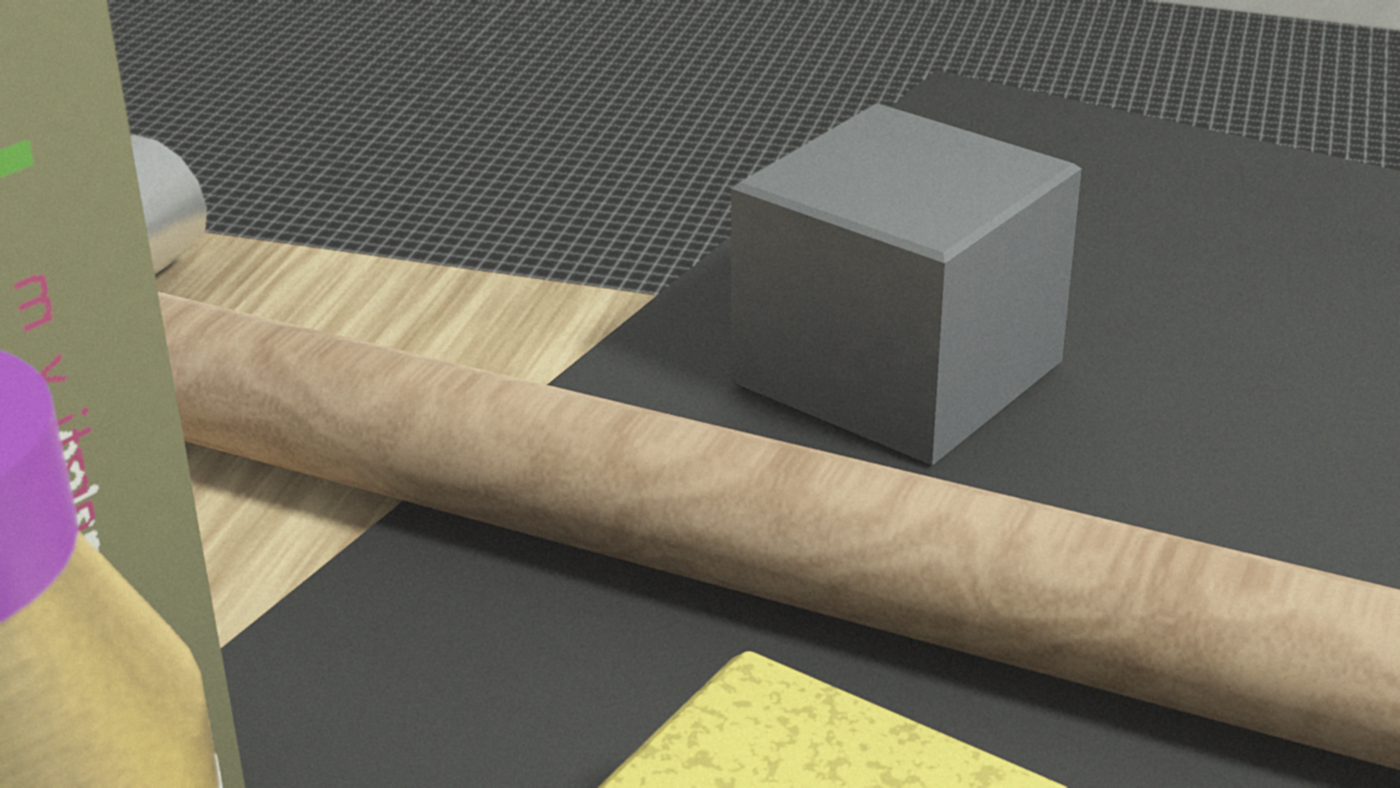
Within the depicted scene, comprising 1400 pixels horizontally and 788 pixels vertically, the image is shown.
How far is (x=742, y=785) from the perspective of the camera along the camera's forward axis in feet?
0.819

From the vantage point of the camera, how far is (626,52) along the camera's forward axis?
2767mm

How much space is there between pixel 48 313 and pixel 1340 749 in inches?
7.32

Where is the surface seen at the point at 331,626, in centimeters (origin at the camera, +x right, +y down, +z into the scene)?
(-5.9, 3.7, 32.4)

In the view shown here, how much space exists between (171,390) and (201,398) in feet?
0.323

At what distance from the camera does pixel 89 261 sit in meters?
0.238

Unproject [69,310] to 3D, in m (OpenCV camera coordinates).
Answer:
(-0.074, -0.010, 0.238)

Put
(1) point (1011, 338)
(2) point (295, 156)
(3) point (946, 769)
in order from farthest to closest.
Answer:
(2) point (295, 156)
(1) point (1011, 338)
(3) point (946, 769)

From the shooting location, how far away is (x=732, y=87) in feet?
8.740

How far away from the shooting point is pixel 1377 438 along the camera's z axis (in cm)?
36.7

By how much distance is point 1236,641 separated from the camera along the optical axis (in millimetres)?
287

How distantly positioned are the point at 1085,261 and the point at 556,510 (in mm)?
150

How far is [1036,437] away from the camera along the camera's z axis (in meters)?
0.368

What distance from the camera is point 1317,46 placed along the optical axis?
276.0 centimetres

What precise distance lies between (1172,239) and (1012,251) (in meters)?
0.090

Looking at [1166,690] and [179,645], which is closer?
[179,645]

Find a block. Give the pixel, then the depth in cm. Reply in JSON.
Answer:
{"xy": [901, 278], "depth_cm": 34.5}

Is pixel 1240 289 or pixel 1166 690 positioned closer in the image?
pixel 1166 690
